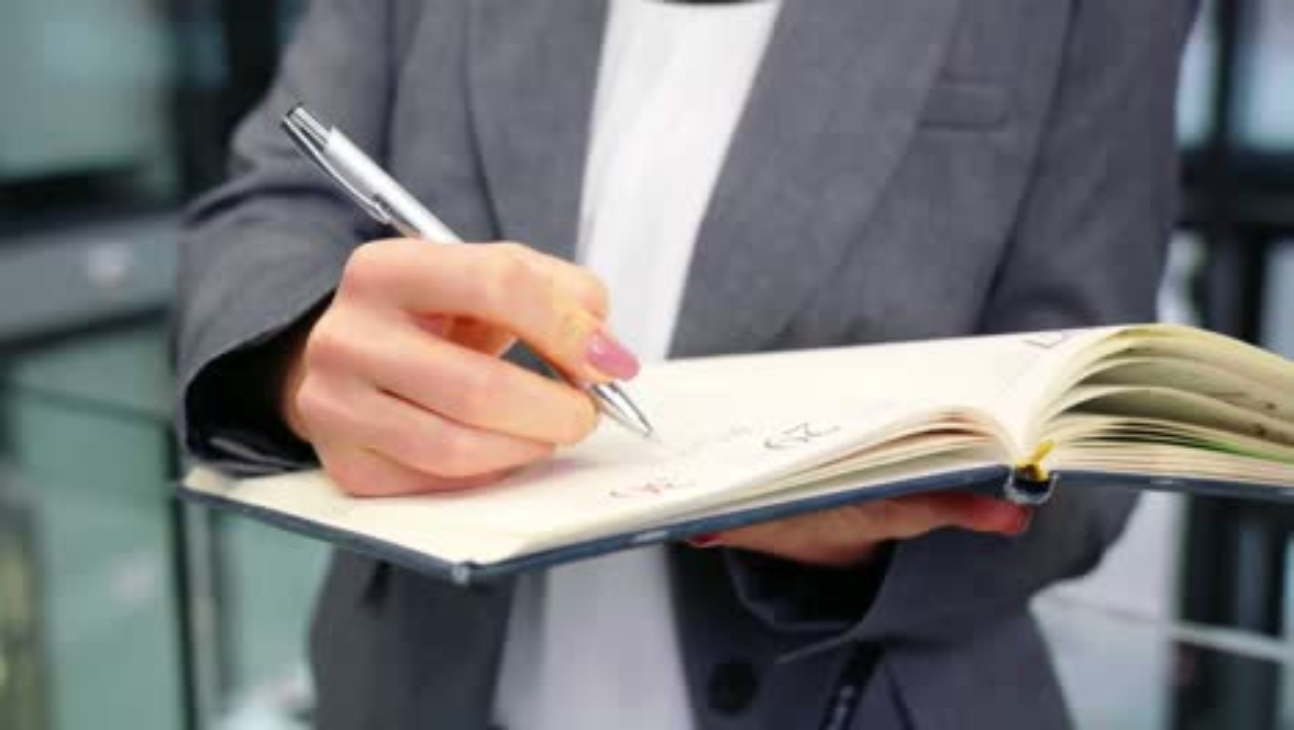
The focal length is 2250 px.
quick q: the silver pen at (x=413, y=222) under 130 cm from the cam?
Yes.
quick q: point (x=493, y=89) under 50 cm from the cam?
No.
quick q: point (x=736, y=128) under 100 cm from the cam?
Yes.
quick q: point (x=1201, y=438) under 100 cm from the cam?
Yes.
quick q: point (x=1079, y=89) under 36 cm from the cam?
No.
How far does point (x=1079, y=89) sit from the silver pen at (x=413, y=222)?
About 210 mm.
